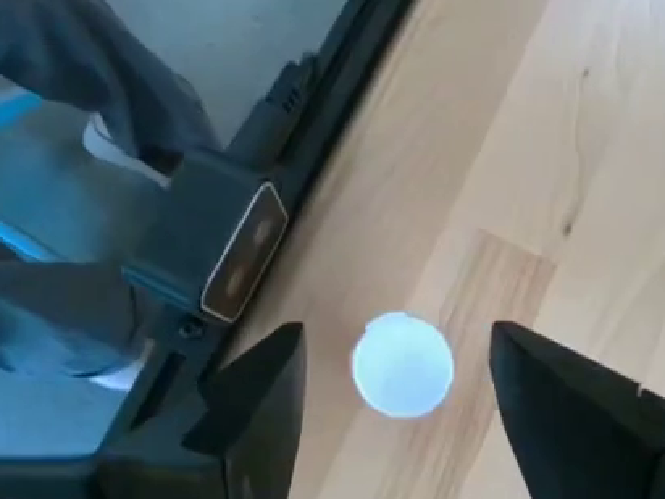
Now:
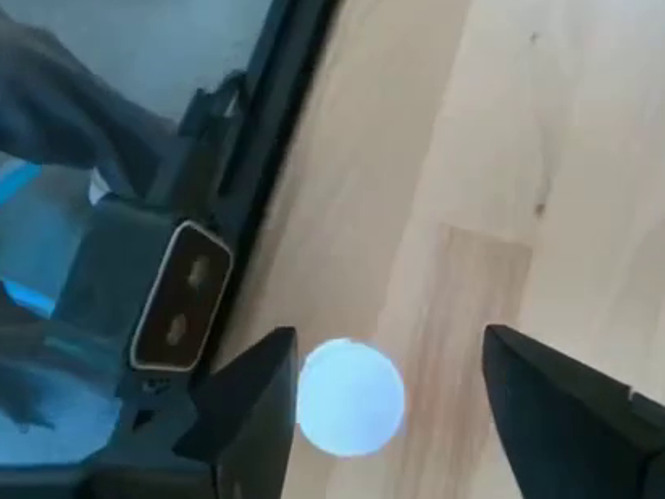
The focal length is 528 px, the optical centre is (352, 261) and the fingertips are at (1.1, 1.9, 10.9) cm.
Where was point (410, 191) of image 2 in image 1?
[454, 192]
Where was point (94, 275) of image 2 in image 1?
[177, 218]
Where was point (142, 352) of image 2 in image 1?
[209, 296]
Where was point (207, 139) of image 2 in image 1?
[288, 110]
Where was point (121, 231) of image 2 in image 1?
[212, 182]
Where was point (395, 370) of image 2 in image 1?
[443, 345]
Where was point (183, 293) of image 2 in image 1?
[248, 248]
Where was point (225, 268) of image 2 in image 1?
[282, 233]
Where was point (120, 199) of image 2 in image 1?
[212, 151]
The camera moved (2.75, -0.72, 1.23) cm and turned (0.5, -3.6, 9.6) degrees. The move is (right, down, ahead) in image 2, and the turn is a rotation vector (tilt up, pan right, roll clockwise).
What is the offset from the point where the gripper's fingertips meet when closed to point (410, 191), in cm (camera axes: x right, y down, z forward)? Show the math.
Match in image 1: (454, 192)
Lens distortion: small
Corrected for the turn = (454, 192) rotated by (-0.5, 3.6, -9.6) degrees = (476, 177)
Disparity in x = 476 − 410 = 66 px
Pixels from centre = 476 − 352 = 124 px
Depth = (focal length × move right − pixels from centre × move ahead) ÷ disparity = (528 × 2.75 − 124 × 1.23) ÷ 66 = (1452 − 152.52) ÷ 66 = 1299.48 ÷ 66 = 19.7 cm
Right of the camera = (x − centre x) × depth ÷ focal length = (410 − 352) × 19.7 ÷ 528 = 2.2 cm
Down from the camera = (y − centre y) × depth ÷ focal length = (191 − 261) × 19.7 ÷ 528 = -2.6 cm
Offset = (right, down, depth) − fingertips = (2.2, -2.6, 19.7) − (1.1, 1.9, 10.9) = (1.1, -4.5, 8.8) cm
Would the fingertips close on that exact spot? no
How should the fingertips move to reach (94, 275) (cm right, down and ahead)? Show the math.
Match in image 1: (177, 218)
Lens distortion: small
Corrected for the turn = (177, 218) rotated by (-0.5, 3.6, -9.6) degrees = (209, 250)
Disparity in x = 209 − 94 = 115 px
Pixels from centre = 209 − 352 = -143 px
Depth = (focal length × move right − pixels from centre × move ahead) ÷ disparity = (528 × 2.75 − (-143) × 1.23) ÷ 115 = (1452 − (-175.89)) ÷ 115 = 1627.89 ÷ 115 = 14.2 cm
Right of the camera = (x − centre x) × depth ÷ focal length = (94 − 352) × 14.2 ÷ 528 = -6.9 cm
Down from the camera = (y − centre y) × depth ÷ focal length = (275 − 261) × 14.2 ÷ 528 = 0.4 cm
Offset = (right, down, depth) − fingertips = (-6.9, 0.4, 14.2) − (1.1, 1.9, 10.9) = (-8.0, -1.5, 3.3) cm
Would the fingertips close on that exact spot? no
